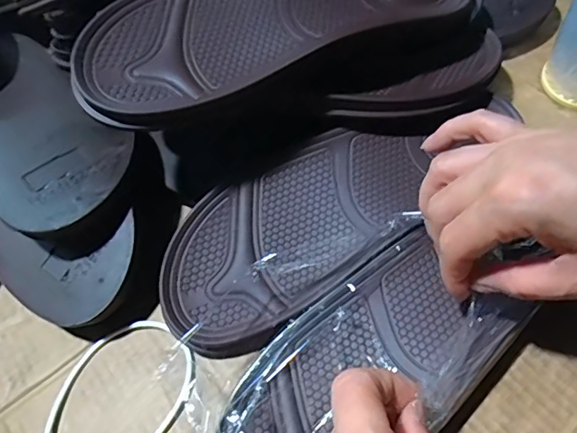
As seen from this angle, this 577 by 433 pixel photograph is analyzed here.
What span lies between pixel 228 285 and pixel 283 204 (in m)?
0.064

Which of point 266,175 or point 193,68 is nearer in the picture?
point 193,68

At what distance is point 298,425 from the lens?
0.907 feet

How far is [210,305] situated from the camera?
1.018 feet

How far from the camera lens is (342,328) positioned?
0.297 meters

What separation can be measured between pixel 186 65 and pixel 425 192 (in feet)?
0.517

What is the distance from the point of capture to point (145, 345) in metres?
0.322

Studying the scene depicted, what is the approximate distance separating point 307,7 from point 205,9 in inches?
2.56

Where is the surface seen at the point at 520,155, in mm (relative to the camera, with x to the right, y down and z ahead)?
(100, -26, 214)

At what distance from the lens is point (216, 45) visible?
31.1cm

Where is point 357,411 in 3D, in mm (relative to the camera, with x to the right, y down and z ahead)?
(26, 72, 187)

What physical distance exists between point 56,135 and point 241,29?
0.485ft

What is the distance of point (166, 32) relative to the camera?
0.311 meters

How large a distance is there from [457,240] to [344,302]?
0.309 feet

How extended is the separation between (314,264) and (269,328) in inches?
1.89

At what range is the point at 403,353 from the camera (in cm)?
28.2

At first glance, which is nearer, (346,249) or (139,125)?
(139,125)

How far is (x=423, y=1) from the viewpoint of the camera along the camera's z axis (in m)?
0.350

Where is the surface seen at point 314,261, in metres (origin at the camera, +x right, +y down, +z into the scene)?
(0.017, 0.028, 0.320)

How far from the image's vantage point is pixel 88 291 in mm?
312

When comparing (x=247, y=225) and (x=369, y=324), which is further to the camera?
(x=247, y=225)
